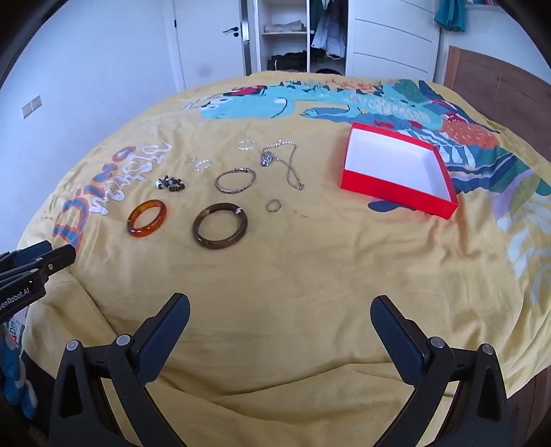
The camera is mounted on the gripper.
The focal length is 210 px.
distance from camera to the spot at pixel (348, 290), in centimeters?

21.3 centimeters

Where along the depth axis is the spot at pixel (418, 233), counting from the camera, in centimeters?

25.8 centimeters

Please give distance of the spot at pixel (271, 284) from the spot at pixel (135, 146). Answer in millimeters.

595 millimeters

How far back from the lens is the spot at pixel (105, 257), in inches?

9.4 inches

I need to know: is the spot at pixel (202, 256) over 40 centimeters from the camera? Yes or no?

no

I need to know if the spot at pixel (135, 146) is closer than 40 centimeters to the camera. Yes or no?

no

